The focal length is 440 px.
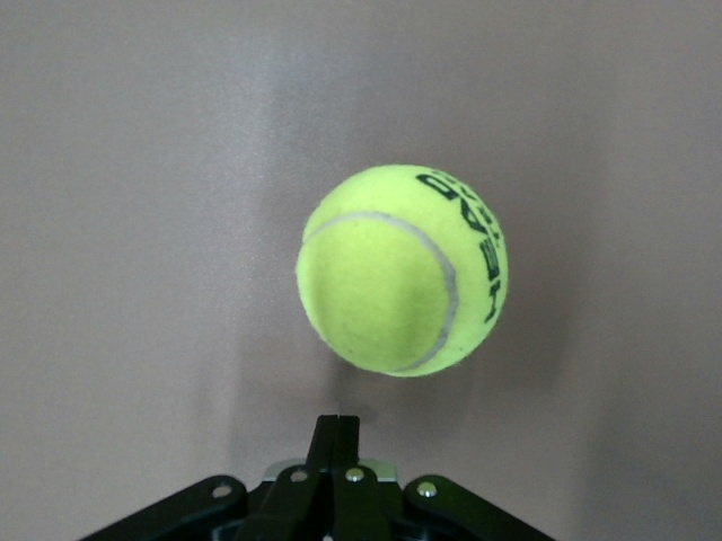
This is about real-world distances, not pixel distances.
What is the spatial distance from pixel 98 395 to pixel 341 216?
12.7 centimetres

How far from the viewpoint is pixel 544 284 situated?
0.17m

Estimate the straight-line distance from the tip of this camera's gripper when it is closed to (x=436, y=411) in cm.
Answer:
4.1

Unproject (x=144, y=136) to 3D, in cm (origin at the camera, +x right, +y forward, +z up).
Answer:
(-8.1, 15.9, 5.1)

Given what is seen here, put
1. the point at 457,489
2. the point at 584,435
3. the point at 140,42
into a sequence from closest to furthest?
1. the point at 457,489
2. the point at 140,42
3. the point at 584,435

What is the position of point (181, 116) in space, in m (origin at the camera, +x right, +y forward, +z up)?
(-0.067, 0.159, 0.058)

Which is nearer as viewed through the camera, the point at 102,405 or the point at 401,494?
the point at 401,494

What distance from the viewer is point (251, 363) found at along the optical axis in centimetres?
17.1

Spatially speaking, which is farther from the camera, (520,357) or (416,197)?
(520,357)

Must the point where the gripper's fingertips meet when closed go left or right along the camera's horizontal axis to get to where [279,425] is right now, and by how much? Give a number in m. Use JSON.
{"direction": "left", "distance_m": 0.024}

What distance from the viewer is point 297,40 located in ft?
0.51

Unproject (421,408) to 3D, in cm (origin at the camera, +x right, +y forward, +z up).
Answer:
(2.3, 17.4, -5.3)

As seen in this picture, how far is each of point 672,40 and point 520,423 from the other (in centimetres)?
15.4

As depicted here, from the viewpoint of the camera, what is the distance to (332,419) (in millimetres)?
158

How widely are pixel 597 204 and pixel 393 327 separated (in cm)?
10.0

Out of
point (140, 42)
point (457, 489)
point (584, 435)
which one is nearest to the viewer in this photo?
point (457, 489)

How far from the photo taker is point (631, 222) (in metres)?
0.17

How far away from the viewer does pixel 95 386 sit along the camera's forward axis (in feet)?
0.56

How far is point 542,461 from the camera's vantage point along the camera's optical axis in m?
0.18

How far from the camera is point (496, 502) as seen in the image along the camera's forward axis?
0.18 m

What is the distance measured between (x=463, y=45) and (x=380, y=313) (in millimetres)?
105

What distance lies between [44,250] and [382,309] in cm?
13.5

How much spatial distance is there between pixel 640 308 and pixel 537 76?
9.7 cm

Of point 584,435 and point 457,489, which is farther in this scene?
point 584,435

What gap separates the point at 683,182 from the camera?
0.538ft

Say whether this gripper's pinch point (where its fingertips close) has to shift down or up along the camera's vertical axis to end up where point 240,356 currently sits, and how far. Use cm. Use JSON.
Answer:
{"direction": "up", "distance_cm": 3.1}

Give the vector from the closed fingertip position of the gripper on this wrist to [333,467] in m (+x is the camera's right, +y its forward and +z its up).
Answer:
(0.001, -0.038, 0.007)
